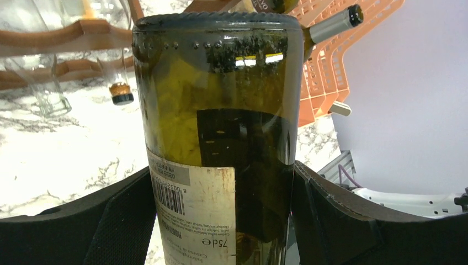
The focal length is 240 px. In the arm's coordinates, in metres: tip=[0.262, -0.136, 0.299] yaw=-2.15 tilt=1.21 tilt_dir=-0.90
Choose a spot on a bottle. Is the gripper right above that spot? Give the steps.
Bottle: pixel (218, 60)
Where the gripper would land: (110, 179)
Error right in the image ≈ -0.051 m, after correcting for the viewing angle (in raw pixels, the point is right of the landing spot)
Error up in the image ≈ 0.025 m
Image right, in the arm's axes = (cos(yaw), sin(yaw)) = (cos(-2.15), sin(-2.15)) = (-0.547, -0.837)
Image up, in the arm's axes = (-sin(yaw), cos(yaw)) = (0.837, -0.547)
Move = error right · image right + error up · image up = -0.051 · (-0.547, -0.837) + 0.025 · (0.837, -0.547) = (0.049, 0.029) m
Goal = tip + move = (0.262, -0.136) + (0.049, 0.029) = (0.311, -0.107) m
Length of the move = √(0.049² + 0.029²) = 0.057 m
Lined up (within 0.02 m)? 0.057 ≥ 0.02, so no
